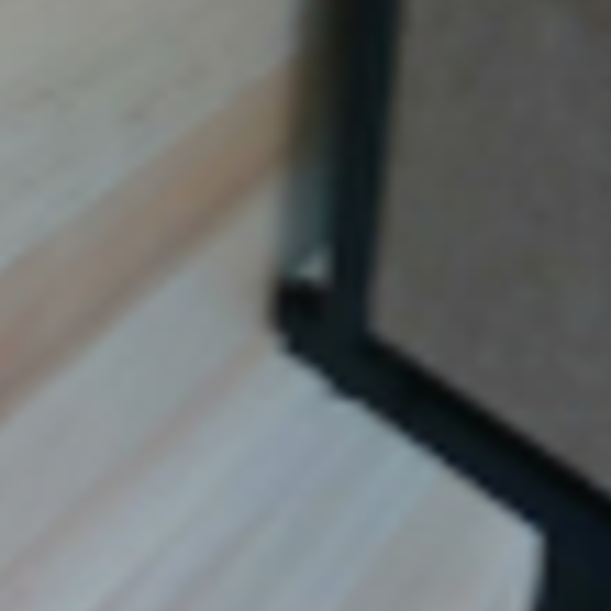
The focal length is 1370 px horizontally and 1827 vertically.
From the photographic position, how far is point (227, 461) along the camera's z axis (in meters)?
0.441

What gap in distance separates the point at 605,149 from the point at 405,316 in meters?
0.081

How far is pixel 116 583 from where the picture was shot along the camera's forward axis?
405mm

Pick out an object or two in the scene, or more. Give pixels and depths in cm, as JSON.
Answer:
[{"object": "brown panel", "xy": [583, 94], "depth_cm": 37.4}]

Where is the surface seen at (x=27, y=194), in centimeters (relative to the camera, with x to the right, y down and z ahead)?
(-6.6, -2.0, 32.6)

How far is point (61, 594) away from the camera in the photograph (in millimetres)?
383

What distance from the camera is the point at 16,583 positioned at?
364mm

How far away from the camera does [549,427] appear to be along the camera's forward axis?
0.411 meters

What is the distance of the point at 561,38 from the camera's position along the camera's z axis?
37.3cm

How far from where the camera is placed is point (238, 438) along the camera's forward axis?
0.443m

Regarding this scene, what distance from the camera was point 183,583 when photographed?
43.6 cm

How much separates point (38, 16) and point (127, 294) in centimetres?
7.7

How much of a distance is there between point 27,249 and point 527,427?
16.2cm

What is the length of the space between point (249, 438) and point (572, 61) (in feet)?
0.476

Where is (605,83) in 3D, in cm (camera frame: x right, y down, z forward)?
(8.1, -4.5, 36.9)
